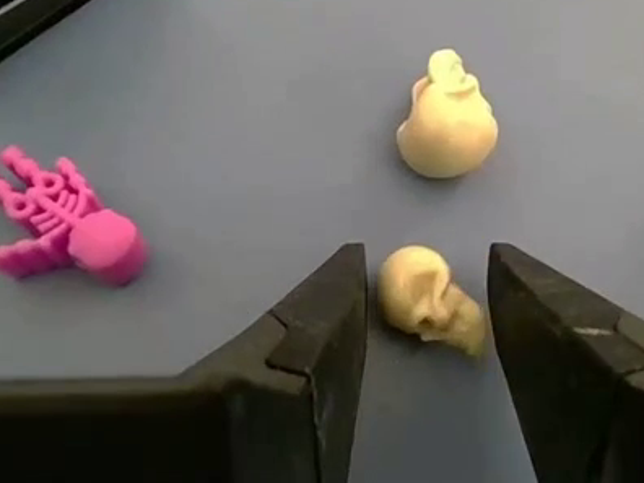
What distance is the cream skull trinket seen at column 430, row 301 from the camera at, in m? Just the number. 0.102
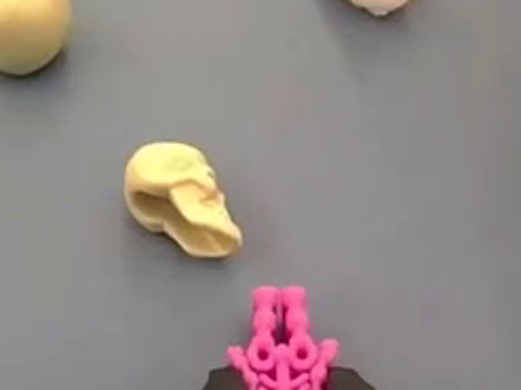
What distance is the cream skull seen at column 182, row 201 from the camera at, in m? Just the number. 0.117
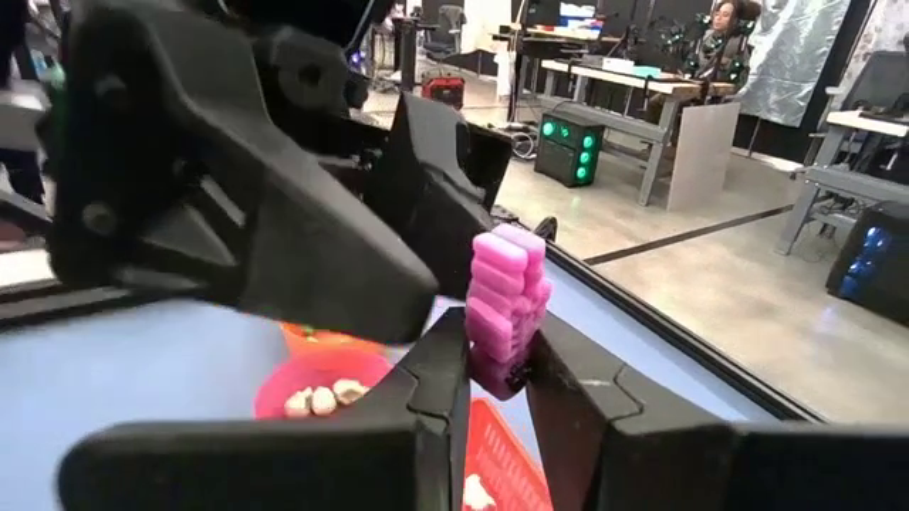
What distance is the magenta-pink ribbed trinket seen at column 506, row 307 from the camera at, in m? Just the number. 0.087
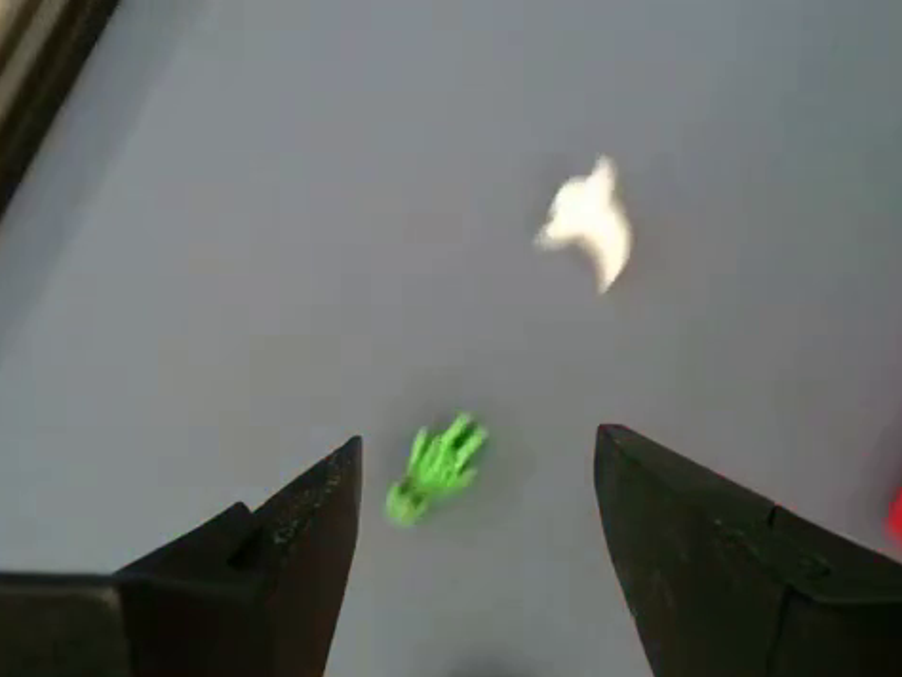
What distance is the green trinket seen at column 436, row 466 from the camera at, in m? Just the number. 0.176
